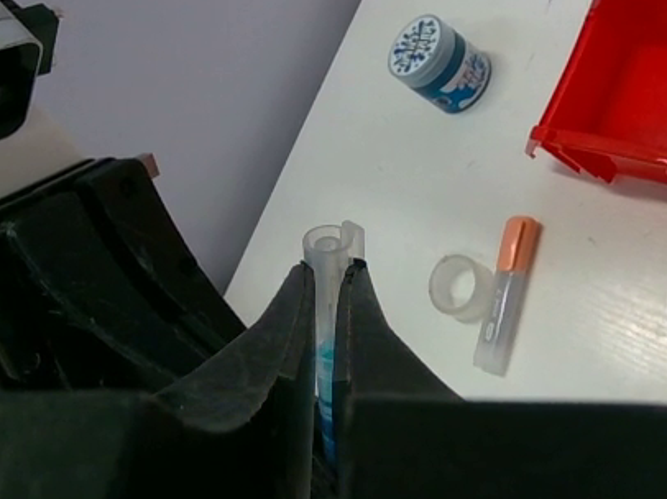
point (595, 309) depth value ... 42.8 centimeters
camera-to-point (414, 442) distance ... 3.3 centimeters
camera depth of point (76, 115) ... 69.9 centimeters
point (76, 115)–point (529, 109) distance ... 47.7 centimeters
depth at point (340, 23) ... 83.7 centimeters
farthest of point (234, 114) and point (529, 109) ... Point (234, 114)
